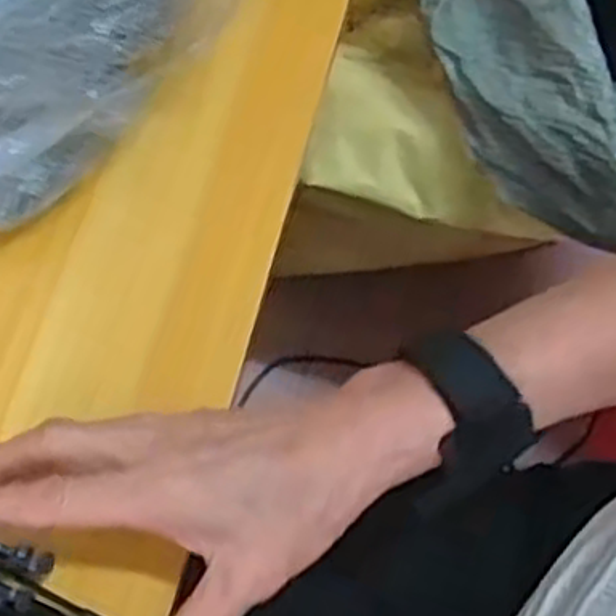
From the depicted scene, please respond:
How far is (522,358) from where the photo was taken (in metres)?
0.376

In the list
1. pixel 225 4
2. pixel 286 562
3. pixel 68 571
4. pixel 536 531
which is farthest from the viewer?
pixel 536 531

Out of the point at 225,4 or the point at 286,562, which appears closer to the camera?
the point at 286,562

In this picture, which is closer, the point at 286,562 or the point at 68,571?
the point at 286,562

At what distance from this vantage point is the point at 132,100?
0.479 m

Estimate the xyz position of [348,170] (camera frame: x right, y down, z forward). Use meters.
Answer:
(0.028, -0.097, 0.713)

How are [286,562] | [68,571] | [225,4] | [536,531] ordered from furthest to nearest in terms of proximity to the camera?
[536,531]
[225,4]
[68,571]
[286,562]

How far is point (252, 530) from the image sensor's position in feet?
1.192

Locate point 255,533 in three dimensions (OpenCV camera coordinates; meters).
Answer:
(-0.019, 0.080, 0.363)

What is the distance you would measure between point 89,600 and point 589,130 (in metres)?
0.404

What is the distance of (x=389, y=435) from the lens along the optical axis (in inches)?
14.44

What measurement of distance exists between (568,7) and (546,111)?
65mm

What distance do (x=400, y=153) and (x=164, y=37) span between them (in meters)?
0.257

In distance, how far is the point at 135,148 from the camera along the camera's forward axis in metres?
0.502

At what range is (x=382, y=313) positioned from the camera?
3.271ft

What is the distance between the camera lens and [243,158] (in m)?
0.526

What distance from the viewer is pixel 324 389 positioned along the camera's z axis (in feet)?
3.303

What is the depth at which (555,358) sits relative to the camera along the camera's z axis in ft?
1.232

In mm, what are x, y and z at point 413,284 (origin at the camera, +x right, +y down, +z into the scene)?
(100, -23, 985)

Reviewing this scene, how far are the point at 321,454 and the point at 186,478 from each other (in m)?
0.049

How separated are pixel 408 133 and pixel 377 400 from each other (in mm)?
376

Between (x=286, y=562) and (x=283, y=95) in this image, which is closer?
(x=286, y=562)

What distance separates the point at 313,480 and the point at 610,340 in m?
0.117
